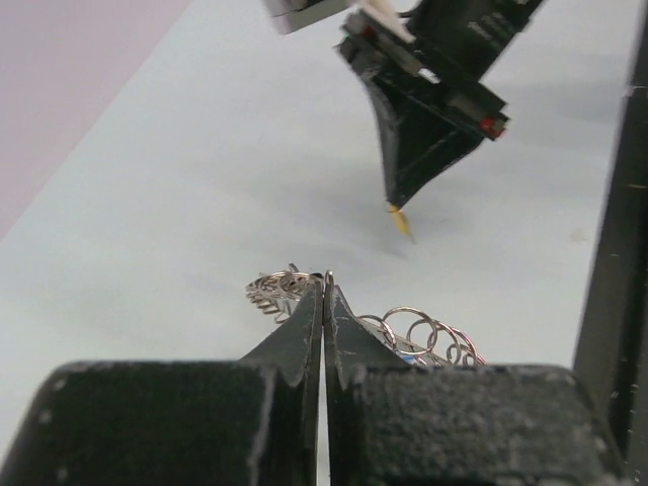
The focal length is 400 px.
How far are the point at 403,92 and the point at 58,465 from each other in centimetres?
23.0

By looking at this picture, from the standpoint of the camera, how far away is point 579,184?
39.0cm

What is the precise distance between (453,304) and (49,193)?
56.6cm

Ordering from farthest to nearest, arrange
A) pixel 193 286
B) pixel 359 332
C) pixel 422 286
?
pixel 193 286, pixel 422 286, pixel 359 332

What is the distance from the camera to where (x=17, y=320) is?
0.47m

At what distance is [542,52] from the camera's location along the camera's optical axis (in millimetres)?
477

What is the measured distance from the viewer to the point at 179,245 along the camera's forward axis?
18.44 inches

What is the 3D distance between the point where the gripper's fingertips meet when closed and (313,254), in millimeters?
272

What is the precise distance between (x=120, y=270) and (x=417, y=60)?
0.42 metres

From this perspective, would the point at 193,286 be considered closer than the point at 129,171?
Yes

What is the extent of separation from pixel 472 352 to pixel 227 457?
0.34 m

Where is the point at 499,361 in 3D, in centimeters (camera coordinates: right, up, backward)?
(14.6, -9.8, -33.3)

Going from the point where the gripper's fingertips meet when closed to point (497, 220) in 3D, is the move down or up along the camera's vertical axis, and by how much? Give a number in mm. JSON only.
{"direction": "up", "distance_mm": 43}

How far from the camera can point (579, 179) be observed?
1.286ft

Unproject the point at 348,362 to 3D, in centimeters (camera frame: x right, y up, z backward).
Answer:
(0.4, -2.3, -7.9)

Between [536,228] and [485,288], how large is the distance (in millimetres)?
80

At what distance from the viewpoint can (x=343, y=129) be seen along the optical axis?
493 millimetres

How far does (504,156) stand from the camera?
423mm

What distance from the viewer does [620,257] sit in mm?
354

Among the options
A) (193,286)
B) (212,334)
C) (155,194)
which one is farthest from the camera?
(155,194)

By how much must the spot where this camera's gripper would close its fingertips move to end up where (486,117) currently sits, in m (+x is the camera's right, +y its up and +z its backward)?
(0.097, 0.094, -0.086)

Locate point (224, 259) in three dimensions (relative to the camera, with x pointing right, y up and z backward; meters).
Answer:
(-0.116, -0.015, -0.445)

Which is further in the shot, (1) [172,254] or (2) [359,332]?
(1) [172,254]

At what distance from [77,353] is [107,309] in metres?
0.06

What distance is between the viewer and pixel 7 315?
47.7 centimetres

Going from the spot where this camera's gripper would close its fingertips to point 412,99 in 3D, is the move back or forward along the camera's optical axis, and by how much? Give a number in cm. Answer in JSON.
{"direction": "forward", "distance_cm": 8.1}
